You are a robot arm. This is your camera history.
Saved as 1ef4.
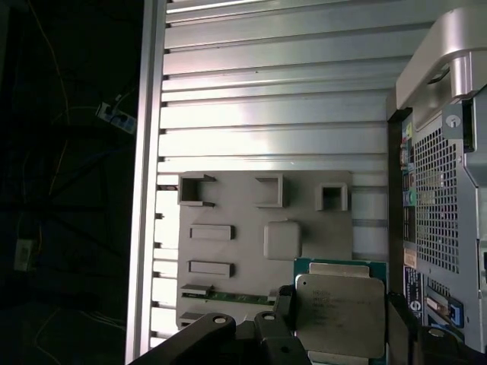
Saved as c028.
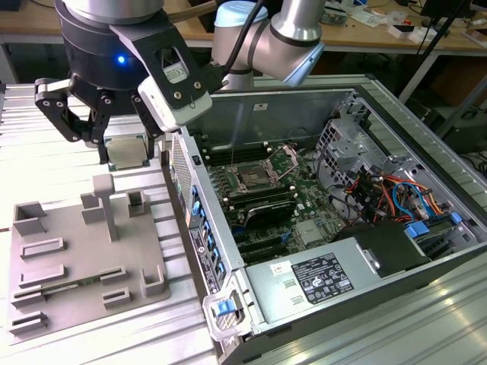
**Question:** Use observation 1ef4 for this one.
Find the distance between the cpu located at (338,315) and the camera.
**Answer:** 15.0 centimeters

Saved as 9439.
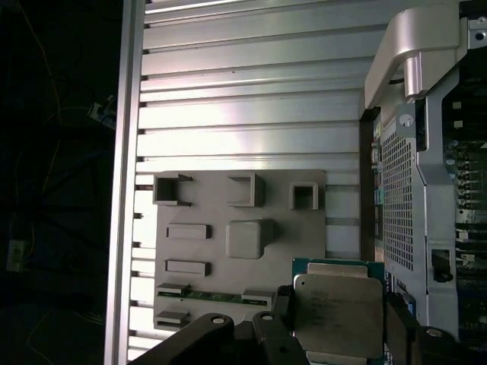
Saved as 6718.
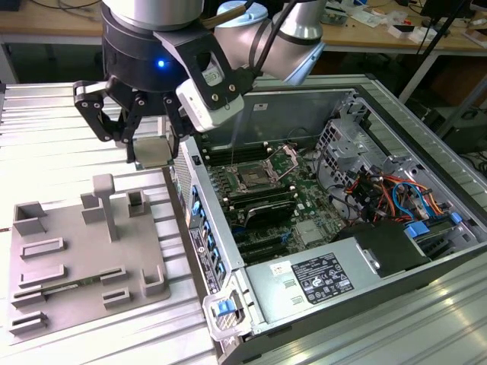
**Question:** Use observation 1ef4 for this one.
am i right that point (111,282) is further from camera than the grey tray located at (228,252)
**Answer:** Yes

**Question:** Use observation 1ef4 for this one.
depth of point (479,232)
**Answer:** 18.1 centimeters

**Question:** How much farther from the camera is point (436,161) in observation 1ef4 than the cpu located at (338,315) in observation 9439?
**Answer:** 9.3 centimeters

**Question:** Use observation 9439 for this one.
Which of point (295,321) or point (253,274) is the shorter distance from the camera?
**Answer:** Point (295,321)

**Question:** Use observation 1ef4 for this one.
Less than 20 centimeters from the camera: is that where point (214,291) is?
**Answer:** No

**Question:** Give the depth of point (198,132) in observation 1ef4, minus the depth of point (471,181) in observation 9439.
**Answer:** 10.2 centimeters

